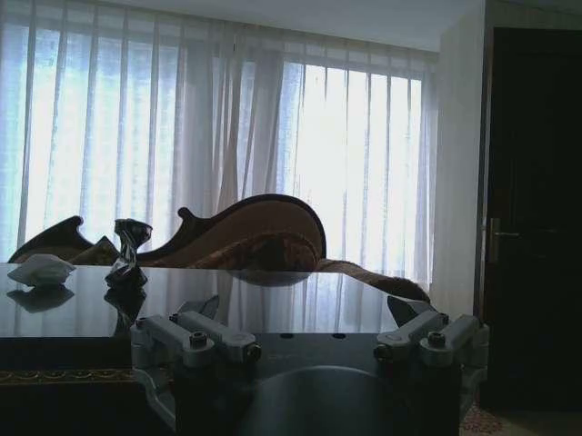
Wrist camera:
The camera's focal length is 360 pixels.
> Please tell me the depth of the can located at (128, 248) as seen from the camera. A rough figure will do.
0.5 m
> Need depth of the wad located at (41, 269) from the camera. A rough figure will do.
0.5 m
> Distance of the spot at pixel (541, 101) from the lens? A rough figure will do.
1.8 m
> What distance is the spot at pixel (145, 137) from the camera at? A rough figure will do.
2.5 m
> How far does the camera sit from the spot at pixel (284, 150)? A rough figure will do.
2.7 m
